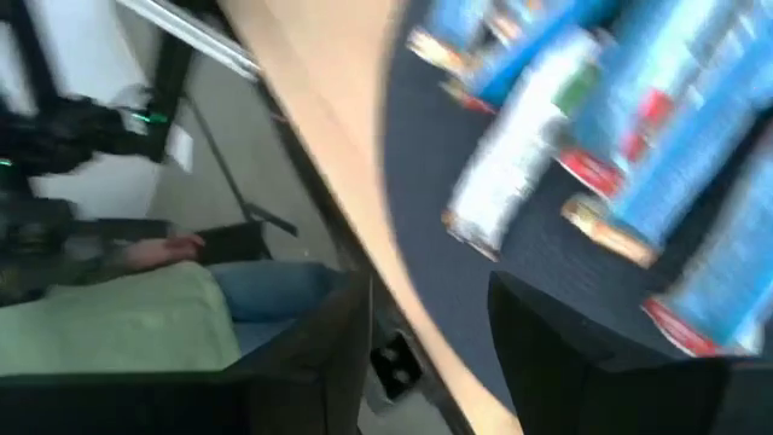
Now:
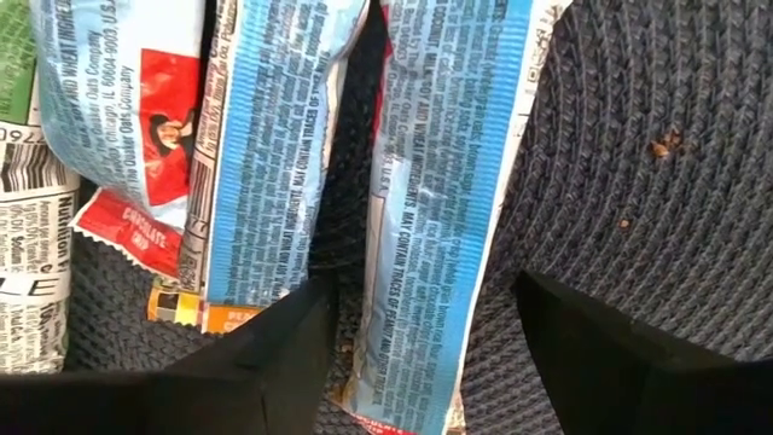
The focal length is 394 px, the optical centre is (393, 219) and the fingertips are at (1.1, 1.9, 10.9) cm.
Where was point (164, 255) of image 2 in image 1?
[603, 183]
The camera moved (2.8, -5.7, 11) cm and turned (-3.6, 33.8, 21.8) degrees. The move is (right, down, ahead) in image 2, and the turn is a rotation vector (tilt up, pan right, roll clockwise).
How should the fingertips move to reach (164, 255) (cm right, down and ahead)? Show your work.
Same point in image 1: (603, 183)
Lens distortion: small
Corrected for the turn = (603, 183) rotated by (3.6, -33.8, -21.8) degrees = (330, 136)
Disparity in x = 330 − 164 = 166 px
Pixels from centre = 330 − 393 = -63 px
Depth = (focal length × move right − pixels from centre × move ahead) ÷ disparity = (394 × 2.8 − (-63) × 11) ÷ 166 = (1103.2 − (-693)) ÷ 166 = 1796.2 ÷ 166 = 10.8 cm
Right of the camera = (x − centre x) × depth ÷ focal length = (164 − 393) × 10.8 ÷ 394 = -6.3 cm
Down from the camera = (y − centre y) × depth ÷ focal length = (255 − 219) × 10.8 ÷ 394 = 1.0 cm
From the fingertips = (right, down, depth) − fingertips = (-6.3, 1.0, 10.8) − (1.1, 1.9, 10.9) = (-7.4, -0.9, -0.1) cm
Is that point where the fingertips would close? no
